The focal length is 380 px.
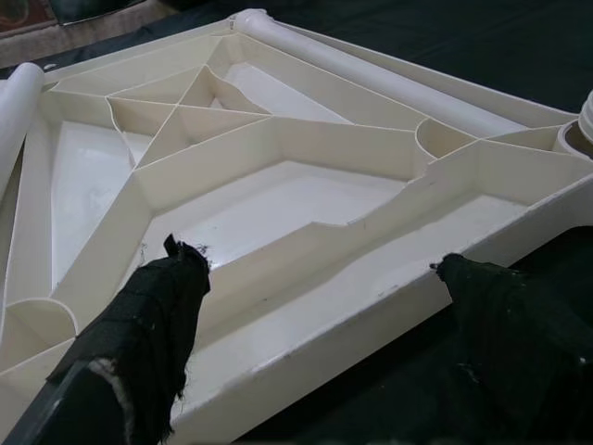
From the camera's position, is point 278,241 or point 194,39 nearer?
point 278,241

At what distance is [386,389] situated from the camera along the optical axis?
0.461 feet

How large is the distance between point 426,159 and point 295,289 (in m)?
0.099

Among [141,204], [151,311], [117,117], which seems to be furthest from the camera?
[117,117]

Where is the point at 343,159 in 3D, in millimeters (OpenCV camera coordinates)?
(27, -40, 245)

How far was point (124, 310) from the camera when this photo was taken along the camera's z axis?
68 millimetres

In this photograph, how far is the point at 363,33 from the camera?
0.479 meters

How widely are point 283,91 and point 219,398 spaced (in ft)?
0.996

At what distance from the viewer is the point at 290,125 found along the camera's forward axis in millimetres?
252

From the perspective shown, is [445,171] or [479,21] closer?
[445,171]

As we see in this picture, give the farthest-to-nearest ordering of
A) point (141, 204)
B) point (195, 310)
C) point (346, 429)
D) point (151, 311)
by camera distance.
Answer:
point (141, 204) > point (346, 429) > point (195, 310) > point (151, 311)

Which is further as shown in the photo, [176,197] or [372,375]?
[176,197]

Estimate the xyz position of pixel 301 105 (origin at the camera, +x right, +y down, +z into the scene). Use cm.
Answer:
(0.1, -10.3, 33.4)

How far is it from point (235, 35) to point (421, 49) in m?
0.207

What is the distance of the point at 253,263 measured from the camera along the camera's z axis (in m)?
0.167

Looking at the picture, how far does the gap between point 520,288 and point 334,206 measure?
152mm

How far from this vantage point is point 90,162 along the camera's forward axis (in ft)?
1.012

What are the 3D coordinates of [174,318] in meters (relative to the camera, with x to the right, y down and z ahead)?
(-0.026, 0.020, 0.078)

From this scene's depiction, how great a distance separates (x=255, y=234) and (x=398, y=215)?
0.262 ft

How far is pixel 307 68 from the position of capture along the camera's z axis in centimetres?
33.2

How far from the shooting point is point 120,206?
219mm

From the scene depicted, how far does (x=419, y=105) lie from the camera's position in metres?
0.256

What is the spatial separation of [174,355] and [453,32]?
474 millimetres
